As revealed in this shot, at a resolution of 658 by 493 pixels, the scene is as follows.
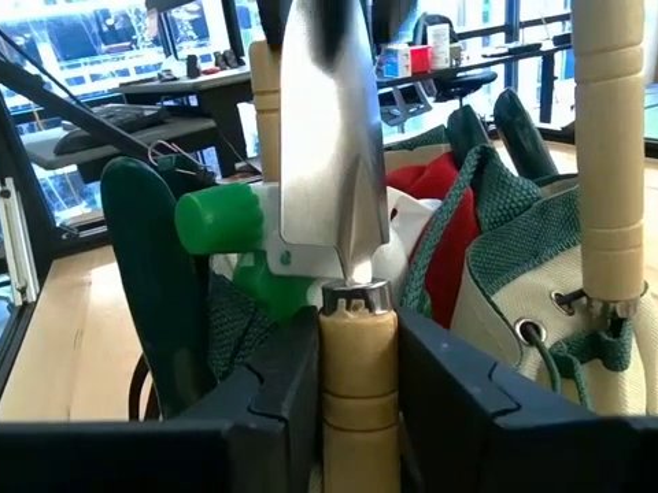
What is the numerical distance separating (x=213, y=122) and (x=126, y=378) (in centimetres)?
78.8

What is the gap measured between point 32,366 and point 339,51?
0.366 meters

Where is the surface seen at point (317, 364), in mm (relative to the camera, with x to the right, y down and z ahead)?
(-2, 25, 92)

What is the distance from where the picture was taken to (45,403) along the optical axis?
302 millimetres

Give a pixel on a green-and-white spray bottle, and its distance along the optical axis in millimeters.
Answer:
[232,225], 108 millimeters

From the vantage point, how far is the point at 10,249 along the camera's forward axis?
0.466 metres

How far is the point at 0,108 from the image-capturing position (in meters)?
0.468

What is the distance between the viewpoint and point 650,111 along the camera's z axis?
355.0cm

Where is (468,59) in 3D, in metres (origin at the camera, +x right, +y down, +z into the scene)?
(0.774, -1.044, 2.491)

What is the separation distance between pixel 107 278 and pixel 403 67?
211.1cm

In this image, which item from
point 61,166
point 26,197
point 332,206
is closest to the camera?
point 332,206

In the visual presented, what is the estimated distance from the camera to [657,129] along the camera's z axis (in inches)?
124.76

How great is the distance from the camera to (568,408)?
0.061 metres

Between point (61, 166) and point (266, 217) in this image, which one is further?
point (61, 166)

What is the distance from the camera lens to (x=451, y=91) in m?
3.361

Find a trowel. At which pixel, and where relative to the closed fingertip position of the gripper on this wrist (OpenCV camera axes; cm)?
(332, 151), offset (-0.8, -4.0, -0.7)

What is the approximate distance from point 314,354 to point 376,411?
19 millimetres

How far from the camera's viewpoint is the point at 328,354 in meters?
0.092

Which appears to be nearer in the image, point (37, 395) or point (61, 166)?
point (37, 395)
